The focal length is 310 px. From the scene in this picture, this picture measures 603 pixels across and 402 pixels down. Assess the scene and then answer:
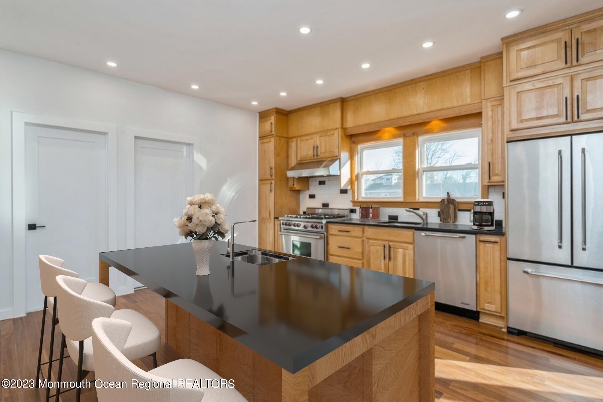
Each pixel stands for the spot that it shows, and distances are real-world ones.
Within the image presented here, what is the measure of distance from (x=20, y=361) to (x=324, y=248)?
3.25 metres

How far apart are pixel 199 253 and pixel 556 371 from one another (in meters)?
2.66

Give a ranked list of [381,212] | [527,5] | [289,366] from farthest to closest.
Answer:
[381,212] → [527,5] → [289,366]

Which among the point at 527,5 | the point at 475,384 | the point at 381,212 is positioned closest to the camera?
the point at 475,384

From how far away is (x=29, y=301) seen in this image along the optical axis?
3.35 metres

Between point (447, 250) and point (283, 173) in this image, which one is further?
point (283, 173)

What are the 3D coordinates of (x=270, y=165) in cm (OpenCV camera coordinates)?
(-54, -62, 529)

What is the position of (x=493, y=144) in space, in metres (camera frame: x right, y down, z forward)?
(2.04, -0.60, 3.24)

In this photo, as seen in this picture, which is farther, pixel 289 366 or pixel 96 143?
pixel 96 143

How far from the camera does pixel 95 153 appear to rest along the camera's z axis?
3.81m

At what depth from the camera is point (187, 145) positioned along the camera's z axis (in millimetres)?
4660

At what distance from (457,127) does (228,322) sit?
378cm

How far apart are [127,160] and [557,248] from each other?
187 inches

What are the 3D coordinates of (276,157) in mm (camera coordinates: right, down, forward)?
(-435, -747, 5219)

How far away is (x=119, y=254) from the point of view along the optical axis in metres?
2.30

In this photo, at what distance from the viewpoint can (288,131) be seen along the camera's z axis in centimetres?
544

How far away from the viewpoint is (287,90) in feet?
14.4

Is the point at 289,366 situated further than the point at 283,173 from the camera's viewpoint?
No

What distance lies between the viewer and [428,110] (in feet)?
12.5

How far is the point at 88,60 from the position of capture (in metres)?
3.40

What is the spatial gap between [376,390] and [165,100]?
442 cm

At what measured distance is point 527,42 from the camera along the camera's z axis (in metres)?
2.84

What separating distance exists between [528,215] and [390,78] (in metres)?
2.25
